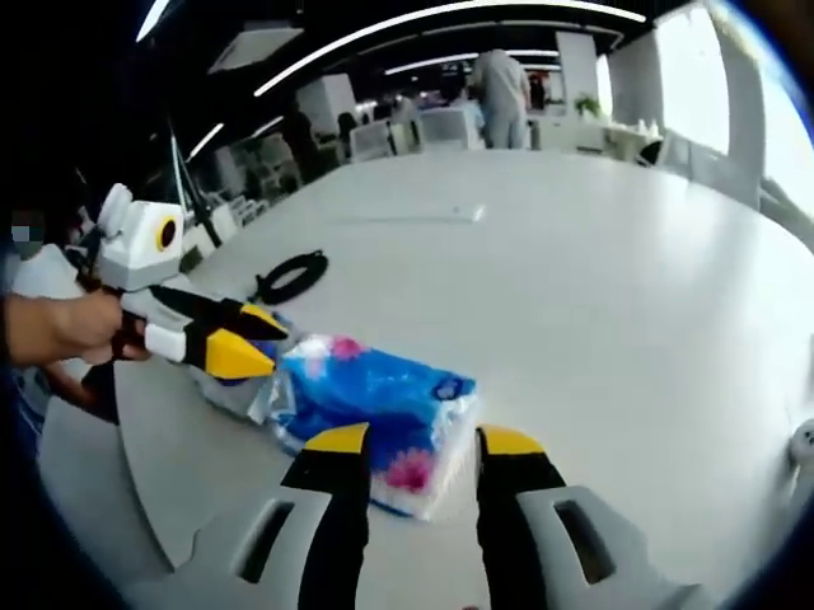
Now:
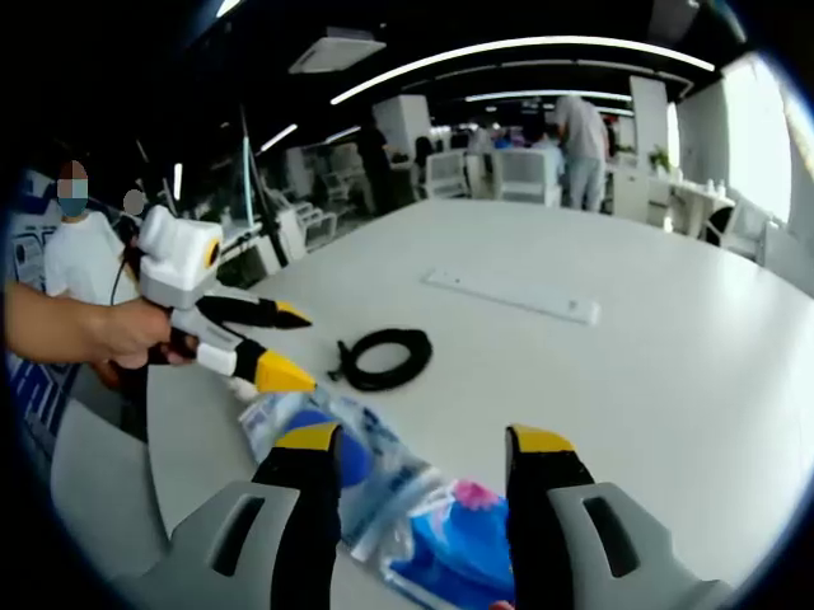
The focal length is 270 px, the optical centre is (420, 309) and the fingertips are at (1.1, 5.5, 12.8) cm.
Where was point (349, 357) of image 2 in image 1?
[265, 284]
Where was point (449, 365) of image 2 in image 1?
[351, 275]
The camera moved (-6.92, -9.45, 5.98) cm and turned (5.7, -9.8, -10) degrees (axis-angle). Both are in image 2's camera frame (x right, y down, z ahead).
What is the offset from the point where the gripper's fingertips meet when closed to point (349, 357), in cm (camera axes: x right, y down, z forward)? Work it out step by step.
Match in image 1: (265, 284)
Lens distortion: too large to triangulate
Estimated depth ≈ 32.1 cm
Right of the camera ≈ -8.8 cm
Down from the camera ≈ 6.0 cm
Offset = (right, down, depth) - fingertips = (-8.8, 6.0, 32.1) - (1.1, 5.5, 12.8) = (-9.9, 0.5, 19.3) cm
Between the fingers? no
